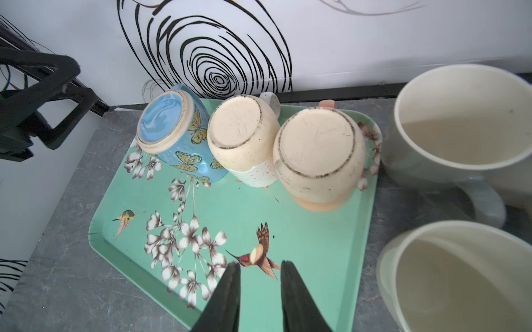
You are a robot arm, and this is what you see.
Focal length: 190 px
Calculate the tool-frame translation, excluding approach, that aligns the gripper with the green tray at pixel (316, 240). Right 6.6 centimeters / down 8.7 centimeters
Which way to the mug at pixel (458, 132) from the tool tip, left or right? Right
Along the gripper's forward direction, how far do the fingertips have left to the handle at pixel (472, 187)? Approx. 4.6 centimeters
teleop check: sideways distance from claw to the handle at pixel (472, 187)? Right 14.4 centimeters
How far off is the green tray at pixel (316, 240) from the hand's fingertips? Approx. 14.9 centimeters
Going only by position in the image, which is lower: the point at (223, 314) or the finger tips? The point at (223, 314)
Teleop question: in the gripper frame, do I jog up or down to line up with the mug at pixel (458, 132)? Up
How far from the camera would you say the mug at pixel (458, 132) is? Approx. 16.2 centimeters
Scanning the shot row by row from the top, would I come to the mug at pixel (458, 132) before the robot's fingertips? Yes
